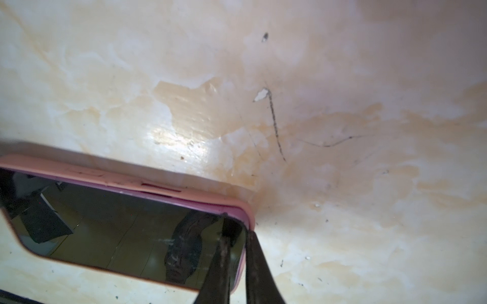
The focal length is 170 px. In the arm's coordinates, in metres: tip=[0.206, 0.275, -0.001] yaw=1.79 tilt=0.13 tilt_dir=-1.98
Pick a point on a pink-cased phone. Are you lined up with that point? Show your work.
Pink-cased phone: pixel (212, 203)
Where the gripper would land: (234, 240)
Offset right in the picture ≈ -0.013 m
Offset up in the picture ≈ 0.020 m
Picture right, in the arm's axes = (cos(yaw), sin(yaw)) = (cos(1.79), sin(1.79)) = (-0.217, 0.976)
Picture up, in the arm's axes = (-sin(yaw), cos(yaw)) = (-0.976, -0.217)
Move = offset right * picture right + offset up * picture up = -0.013 * (-0.217, 0.976) + 0.020 * (-0.976, -0.217) = (-0.017, -0.017) m
New position = tip + move = (0.206, 0.275) + (-0.017, -0.017) = (0.189, 0.258) m
Length of the move = sqrt((-0.017)^2 + (-0.017)^2) = 0.024 m
Lined up (within 0.02 m)? 0.024 >= 0.02, so no
